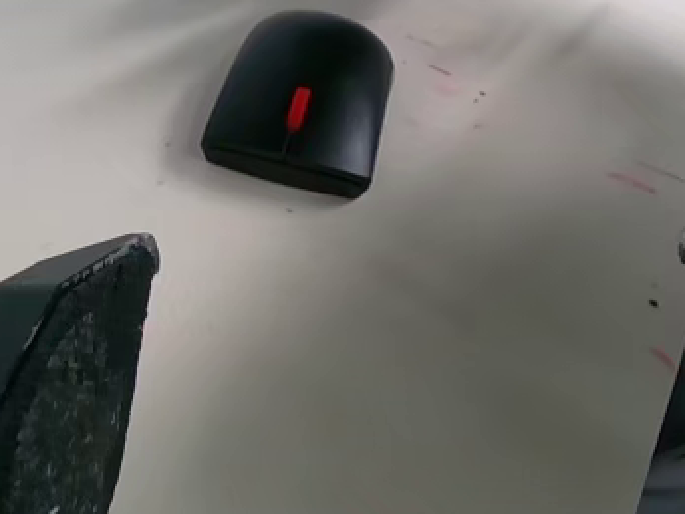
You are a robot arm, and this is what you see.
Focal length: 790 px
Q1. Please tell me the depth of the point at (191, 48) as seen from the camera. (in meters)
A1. 0.315 m

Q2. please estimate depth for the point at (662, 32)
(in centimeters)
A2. 45.1 cm

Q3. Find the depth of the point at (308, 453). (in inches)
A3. 7.2 in

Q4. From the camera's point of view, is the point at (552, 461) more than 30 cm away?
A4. no

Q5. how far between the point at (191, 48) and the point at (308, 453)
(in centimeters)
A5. 19.4 cm

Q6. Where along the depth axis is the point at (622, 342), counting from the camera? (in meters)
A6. 0.234 m

